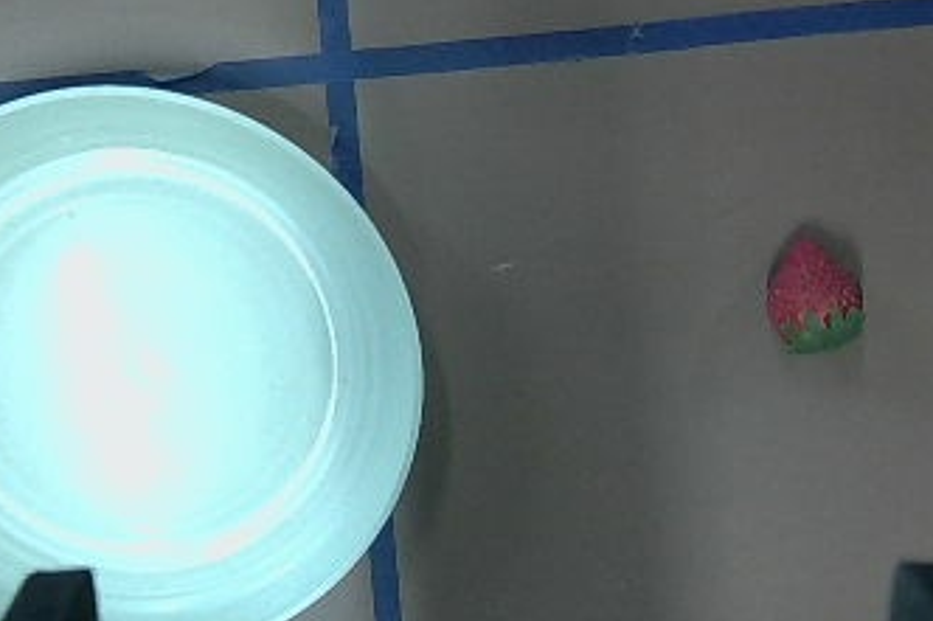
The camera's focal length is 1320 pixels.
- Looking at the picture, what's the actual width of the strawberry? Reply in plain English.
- The strawberry measures 1.2 inches across.
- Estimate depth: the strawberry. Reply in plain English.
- The strawberry appears at a camera distance of 17.4 inches.
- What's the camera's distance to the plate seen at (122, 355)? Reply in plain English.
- The camera sees the plate seen at (122, 355) at a depth of 17.9 inches.
